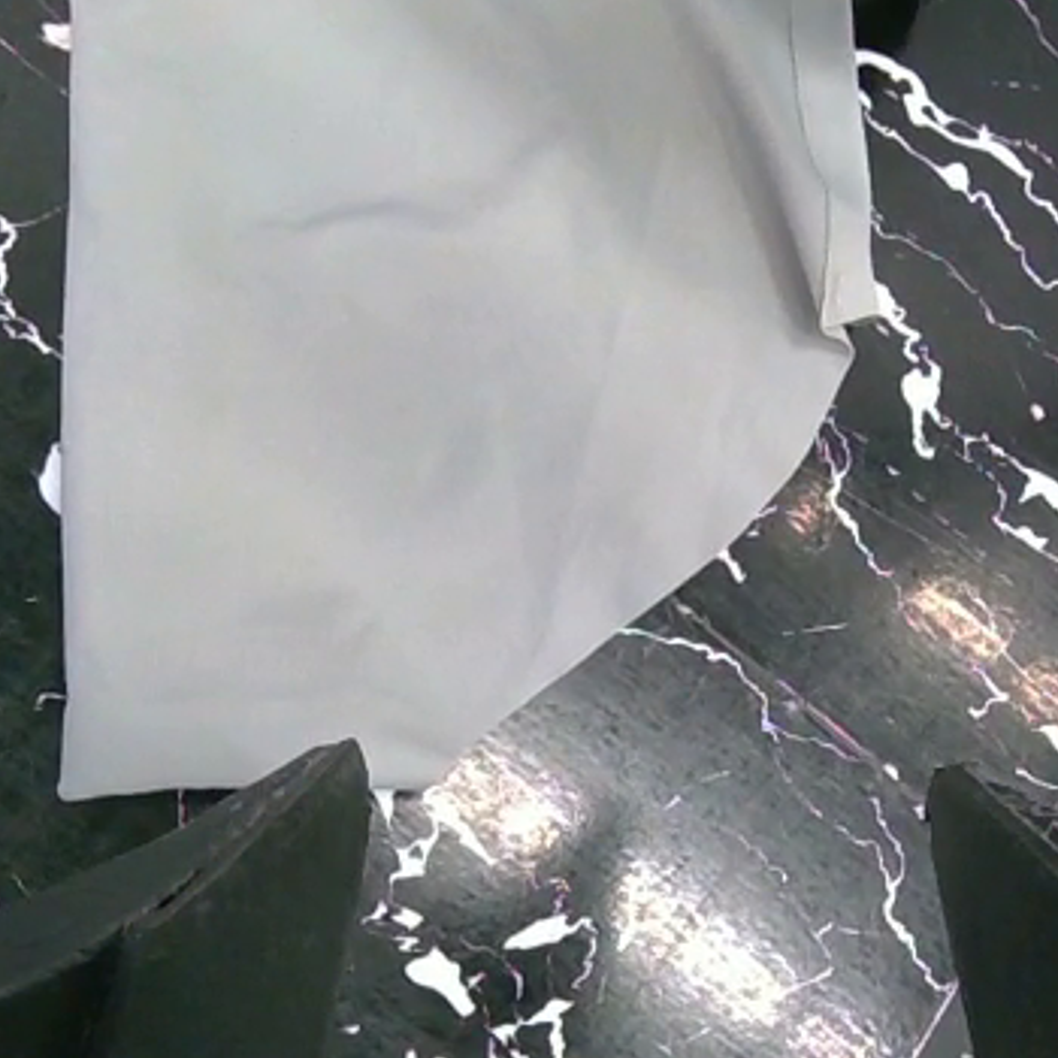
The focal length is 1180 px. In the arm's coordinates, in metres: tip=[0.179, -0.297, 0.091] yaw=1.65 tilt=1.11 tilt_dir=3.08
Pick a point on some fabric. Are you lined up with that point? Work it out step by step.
Fabric: at (473, 270)
Going straight down, the gripper lands at: (536, 827)
Error right in the image: about -0.018 m
Error up in the image: about 0.111 m
Image right, in the arm's axes = (cos(yaw), sin(yaw)) = (cos(1.65), sin(1.65)) = (-0.079, 0.997)
Image up, in the arm's axes = (-sin(yaw), cos(yaw)) = (-0.997, -0.079)
Move = error right * image right + error up * image up = -0.018 * (-0.079, 0.997) + 0.111 * (-0.997, -0.079) = (-0.109, -0.027) m
Target = tip + move = (0.179, -0.297) + (-0.109, -0.027) = (0.070, -0.324) m
Length of the move = sqrt((-0.109)^2 + (-0.027)^2) = 0.112 m
Lined up (within 0.02 m)? 0.112 >= 0.02, so no
